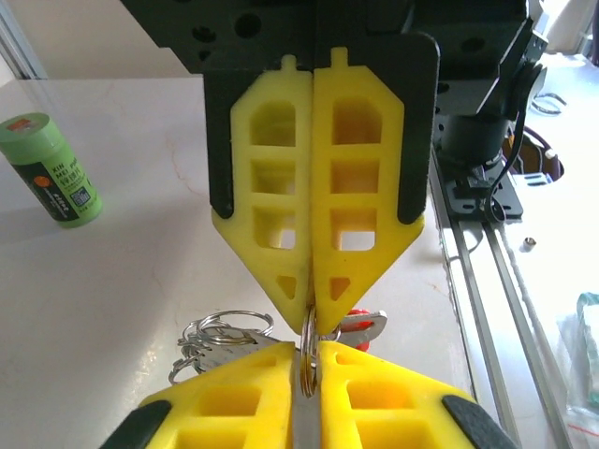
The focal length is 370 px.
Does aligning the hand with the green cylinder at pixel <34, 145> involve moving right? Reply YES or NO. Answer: NO
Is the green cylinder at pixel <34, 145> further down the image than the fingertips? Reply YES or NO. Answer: NO
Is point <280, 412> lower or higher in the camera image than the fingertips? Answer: lower
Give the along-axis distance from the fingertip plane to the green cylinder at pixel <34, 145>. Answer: 0.245 m
